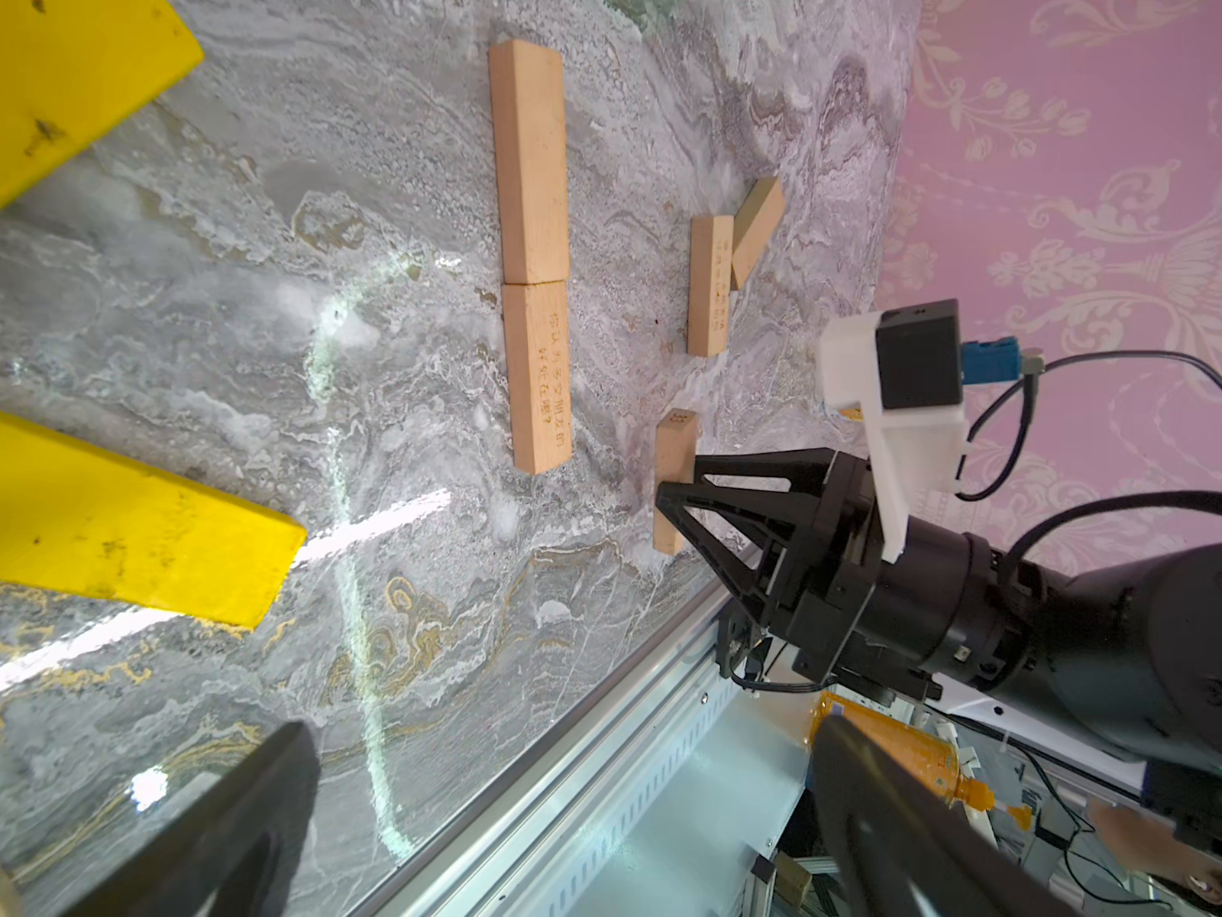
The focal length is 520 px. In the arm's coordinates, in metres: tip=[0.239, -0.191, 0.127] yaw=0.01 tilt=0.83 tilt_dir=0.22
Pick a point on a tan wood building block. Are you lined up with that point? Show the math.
Tan wood building block: pixel (528, 90)
Going straight down, the gripper lands at: (308, 536)
Offset right in the image ≈ 0.089 m
Offset up in the image ≈ 0.134 m
Image right, in the arm's axes = (cos(yaw), sin(yaw)) = (cos(0.01), sin(0.01)) = (1.000, 0.010)
Image up, in the arm's axes = (-sin(yaw), cos(yaw)) = (-0.010, 1.000)
Move = offset right × image right + offset up × image up = 0.089 × (1.000, 0.010) + 0.134 × (-0.010, 1.000) = (0.088, 0.135) m
Target = tip + move = (0.239, -0.191) + (0.088, 0.135) = (0.327, -0.056) m
Distance to move = √(0.088² + 0.135²) = 0.161 m
Lined up (within 0.02 m)? 0.161 ≥ 0.02, so no
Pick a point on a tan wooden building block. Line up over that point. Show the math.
Tan wooden building block: pixel (762, 208)
Going straight down, the gripper lands at: (308, 536)
Offset right in the image ≈ 0.293 m
Offset up in the image ≈ 0.114 m
Image right, in the arm's axes = (cos(yaw), sin(yaw)) = (cos(0.01), sin(0.01)) = (1.000, 0.010)
Image up, in the arm's axes = (-sin(yaw), cos(yaw)) = (-0.010, 1.000)
Move = offset right × image right + offset up × image up = 0.293 × (1.000, 0.010) + 0.114 × (-0.010, 1.000) = (0.292, 0.117) m
Target = tip + move = (0.239, -0.191) + (0.292, 0.117) = (0.531, -0.074) m
Distance to move = √(0.292² + 0.117²) = 0.315 m
Lined up before the move (within 0.02 m)? 0.315 ≥ 0.02, so no
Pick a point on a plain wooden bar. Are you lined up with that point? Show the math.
Plain wooden bar: pixel (711, 237)
Going straight down, the gripper lands at: (308, 536)
Offset right in the image ≈ 0.230 m
Offset up in the image ≈ 0.096 m
Image right, in the arm's axes = (cos(yaw), sin(yaw)) = (cos(0.01), sin(0.01)) = (1.000, 0.010)
Image up, in the arm's axes = (-sin(yaw), cos(yaw)) = (-0.010, 1.000)
Move = offset right × image right + offset up × image up = 0.230 × (1.000, 0.010) + 0.096 × (-0.010, 1.000) = (0.229, 0.098) m
Target = tip + move = (0.239, -0.191) + (0.229, 0.098) = (0.468, -0.093) m
Distance to move = √(0.229² + 0.098²) = 0.249 m
Lined up (within 0.02 m)? 0.249 ≥ 0.02, so no
